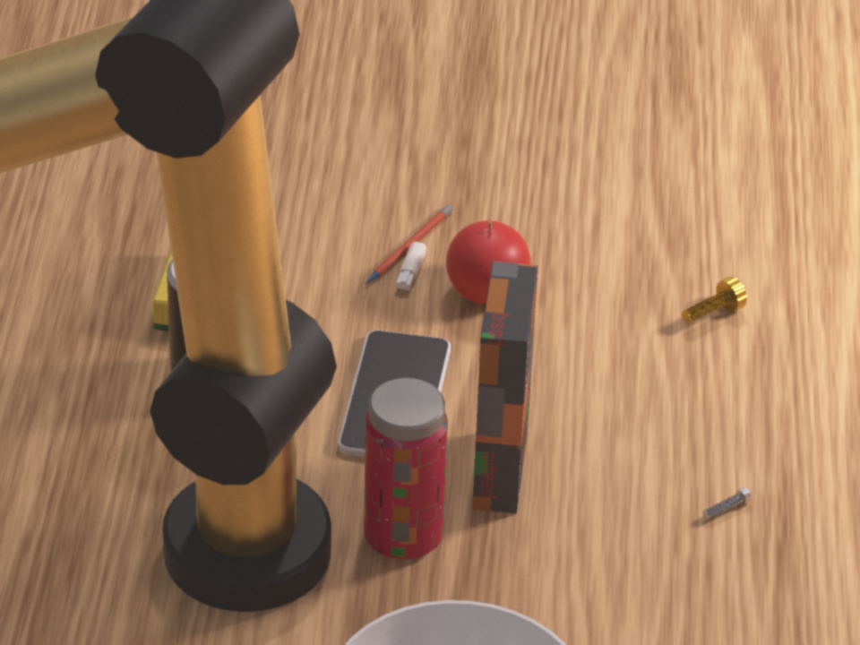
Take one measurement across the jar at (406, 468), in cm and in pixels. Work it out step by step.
Actual span: about 6.1 cm
Opposite edges: (365, 467), (445, 469)
Apparent span = sqrt((445 - 365)^2 + (469 - 467)^2) = 80 px
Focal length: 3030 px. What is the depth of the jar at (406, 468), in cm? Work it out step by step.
Depth = focal length * actual span / apparent span = 3030 * 6.1 / 80 = 231.0 cm
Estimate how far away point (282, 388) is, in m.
2.19
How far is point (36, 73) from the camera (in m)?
2.04
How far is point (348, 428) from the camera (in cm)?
243.7
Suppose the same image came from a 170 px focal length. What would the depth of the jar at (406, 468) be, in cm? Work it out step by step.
Depth = focal length * actual span / apparent span = 170 * 6.1 / 80 = 13.0 cm
